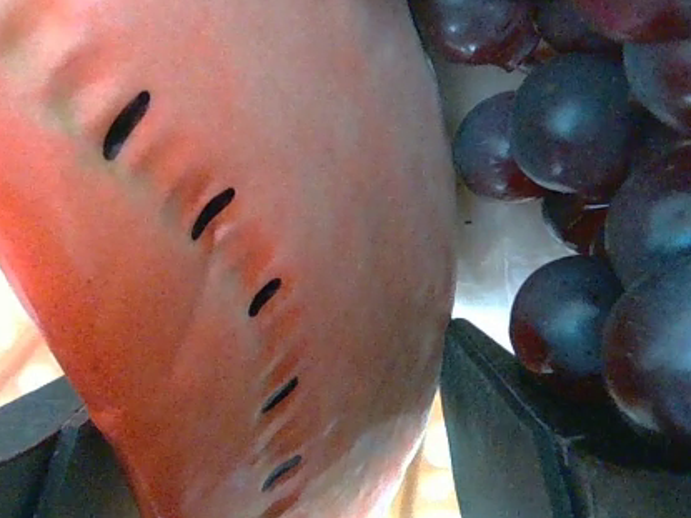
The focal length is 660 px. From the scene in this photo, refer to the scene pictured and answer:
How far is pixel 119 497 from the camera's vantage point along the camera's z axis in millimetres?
45

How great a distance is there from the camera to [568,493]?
37mm

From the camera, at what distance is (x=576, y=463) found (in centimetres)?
3.6

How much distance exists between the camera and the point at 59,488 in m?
0.04

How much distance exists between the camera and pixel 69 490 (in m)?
0.04

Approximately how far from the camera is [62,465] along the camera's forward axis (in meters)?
0.04

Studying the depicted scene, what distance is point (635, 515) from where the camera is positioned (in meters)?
0.03
